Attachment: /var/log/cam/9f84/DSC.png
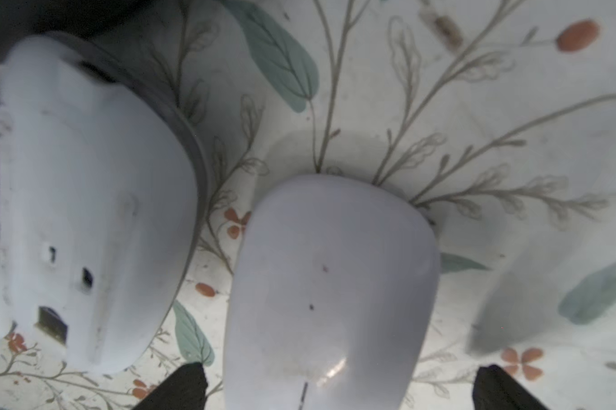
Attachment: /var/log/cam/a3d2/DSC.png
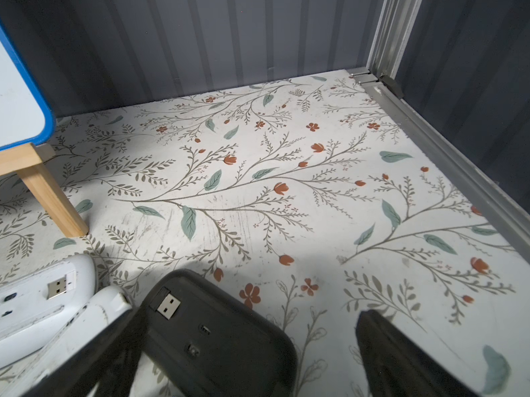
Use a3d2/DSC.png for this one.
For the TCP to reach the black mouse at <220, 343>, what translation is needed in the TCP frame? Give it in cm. Left: 2.0 cm, down: 4.7 cm, forward: 2.0 cm.
